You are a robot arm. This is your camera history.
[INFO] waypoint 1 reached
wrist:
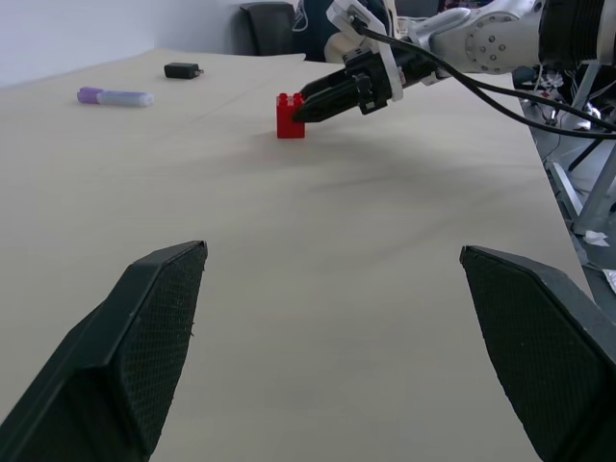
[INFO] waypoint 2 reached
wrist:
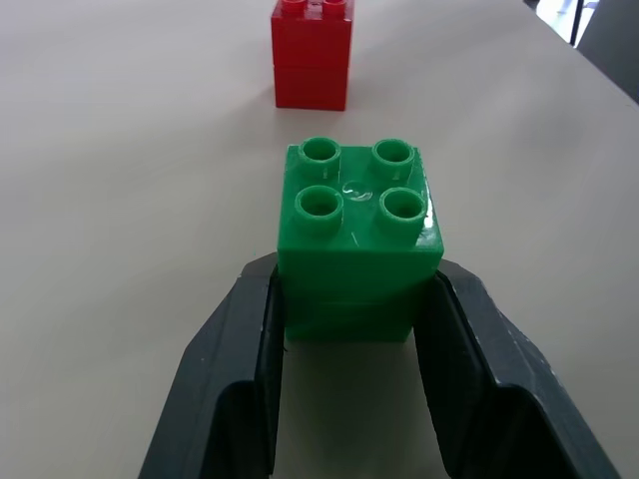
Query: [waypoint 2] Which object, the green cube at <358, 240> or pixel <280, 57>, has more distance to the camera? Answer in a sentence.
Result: Pixel <280, 57> is the farther one.
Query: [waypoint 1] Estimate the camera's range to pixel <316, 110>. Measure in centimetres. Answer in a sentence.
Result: I'd estimate 40.1 cm.
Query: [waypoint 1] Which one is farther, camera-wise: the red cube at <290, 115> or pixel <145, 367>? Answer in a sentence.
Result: I think the red cube at <290, 115>.
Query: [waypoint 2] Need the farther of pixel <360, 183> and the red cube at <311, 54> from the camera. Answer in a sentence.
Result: The red cube at <311, 54> is deeper.
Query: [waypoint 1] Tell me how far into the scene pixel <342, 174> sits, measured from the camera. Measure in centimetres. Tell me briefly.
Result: 35.9 cm from the camera.
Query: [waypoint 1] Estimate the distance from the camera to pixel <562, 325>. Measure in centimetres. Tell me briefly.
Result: Roughly 6.4 cm from the viewpoint.
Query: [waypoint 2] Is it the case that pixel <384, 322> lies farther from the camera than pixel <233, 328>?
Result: yes
